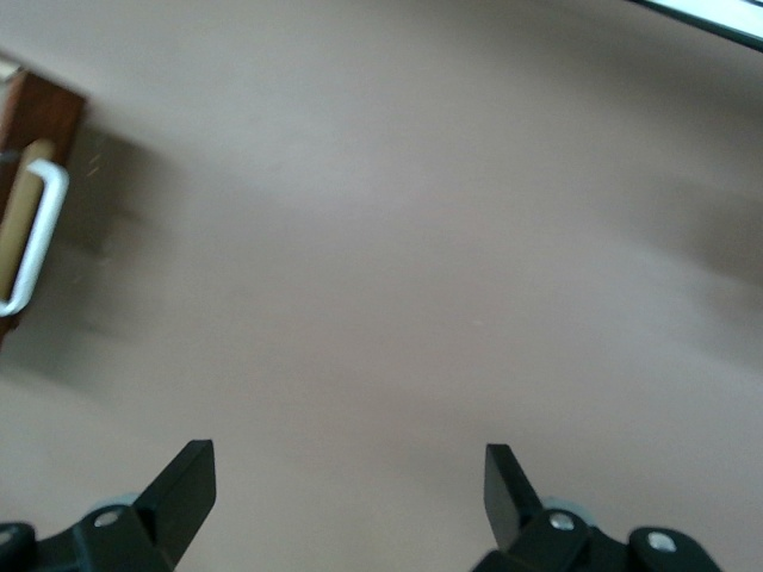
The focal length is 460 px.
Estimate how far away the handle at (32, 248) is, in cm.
49.7
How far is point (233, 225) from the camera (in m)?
0.62
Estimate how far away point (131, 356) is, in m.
0.64
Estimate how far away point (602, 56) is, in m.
0.56
